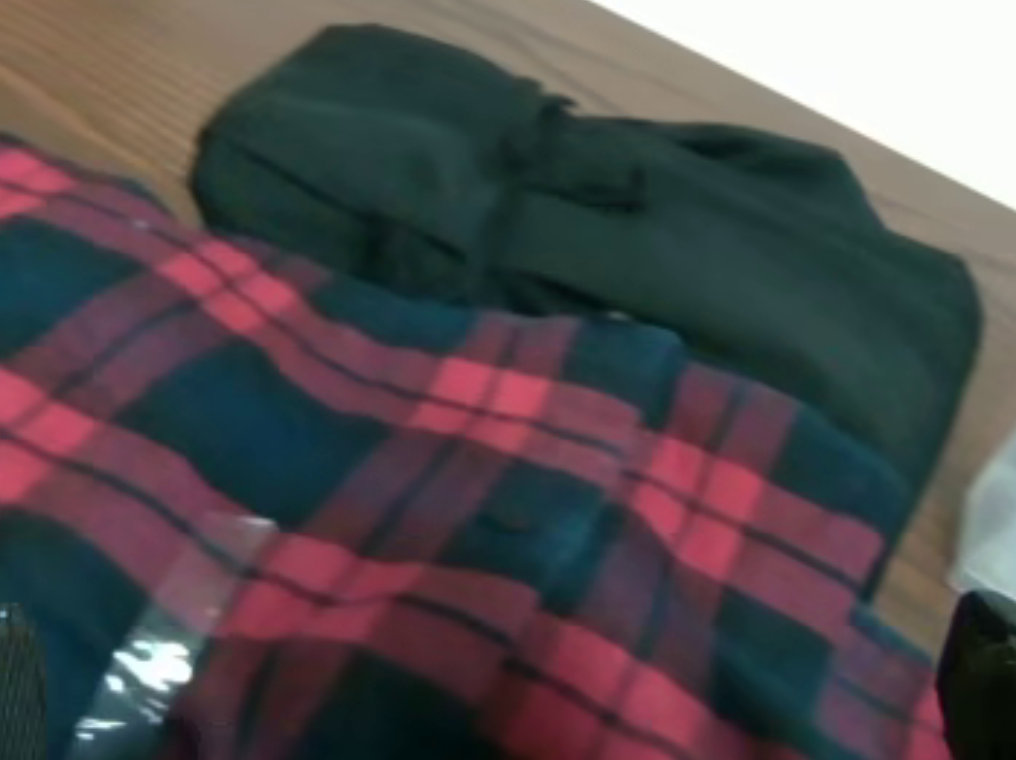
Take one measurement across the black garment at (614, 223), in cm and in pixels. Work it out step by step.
Physical size ≈ 27.9 cm
Opposite edges: (252, 88), (970, 356)
Size in the image = √((970 - 252)² + (356 - 88)²) = 766 px
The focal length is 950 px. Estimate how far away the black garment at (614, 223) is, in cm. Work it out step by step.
Depth = focal length × physical size / size in the image = 950 × 27.9 / 766 = 34.6 cm
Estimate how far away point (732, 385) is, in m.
0.24
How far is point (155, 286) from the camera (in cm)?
24.2
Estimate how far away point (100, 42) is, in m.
0.42
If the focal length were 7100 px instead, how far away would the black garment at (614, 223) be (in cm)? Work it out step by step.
Depth = focal length × physical size / size in the image = 7100 × 27.9 / 766 = 258.6 cm
